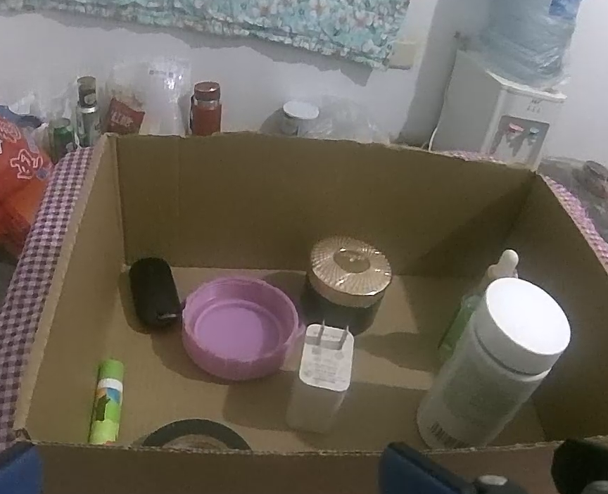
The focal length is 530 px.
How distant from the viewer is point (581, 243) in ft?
1.01

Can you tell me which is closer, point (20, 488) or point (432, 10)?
point (20, 488)

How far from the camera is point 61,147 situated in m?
1.21

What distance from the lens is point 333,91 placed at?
1.57m

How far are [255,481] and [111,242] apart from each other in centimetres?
20.2

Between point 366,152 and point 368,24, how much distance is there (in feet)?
4.04

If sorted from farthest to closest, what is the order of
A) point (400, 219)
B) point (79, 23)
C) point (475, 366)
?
point (79, 23) → point (400, 219) → point (475, 366)

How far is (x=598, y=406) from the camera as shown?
269mm

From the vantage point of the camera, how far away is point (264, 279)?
40.2cm

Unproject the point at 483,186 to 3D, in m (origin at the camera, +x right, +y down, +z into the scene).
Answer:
(0.136, -0.048, 0.376)

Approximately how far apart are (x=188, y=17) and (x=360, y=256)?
3.818 ft

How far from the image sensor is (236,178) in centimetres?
35.6

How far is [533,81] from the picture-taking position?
4.611 feet

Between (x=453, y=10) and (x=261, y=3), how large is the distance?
596 mm

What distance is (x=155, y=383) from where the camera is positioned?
31.7 cm

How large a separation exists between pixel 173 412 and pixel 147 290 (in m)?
0.09

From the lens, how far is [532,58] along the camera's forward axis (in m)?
1.35

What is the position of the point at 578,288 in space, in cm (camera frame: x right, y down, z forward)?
(18.0, 2.1, 30.6)

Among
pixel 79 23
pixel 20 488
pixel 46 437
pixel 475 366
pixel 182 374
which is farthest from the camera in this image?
pixel 79 23

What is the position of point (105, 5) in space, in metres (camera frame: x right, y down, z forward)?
(-0.487, -0.652, 1.200)

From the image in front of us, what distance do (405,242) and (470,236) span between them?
0.176 feet

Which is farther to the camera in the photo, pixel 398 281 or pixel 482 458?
pixel 398 281
